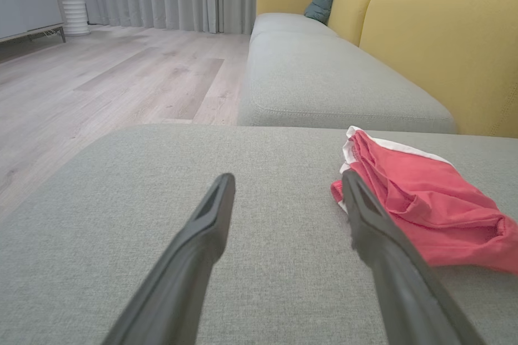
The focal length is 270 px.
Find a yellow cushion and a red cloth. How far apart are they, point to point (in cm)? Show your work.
Yellow cushion: at (517, 45), depth ≈ 58.0 cm
Red cloth: at (453, 223), depth ≈ 21.2 cm
Gap in the image plane ≈ 48.4 cm
Depth gap = 58.0 - 21.2 = 36.8 cm
Straight-line distance = √(gap in the image plane² + depth gap²) = √(48.4² + 36.8²) = 60.8 cm
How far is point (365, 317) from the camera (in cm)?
20.1
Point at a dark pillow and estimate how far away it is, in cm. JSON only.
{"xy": [317, 12], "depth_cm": 224.5}
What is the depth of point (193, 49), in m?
2.519
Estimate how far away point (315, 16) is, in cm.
225.9
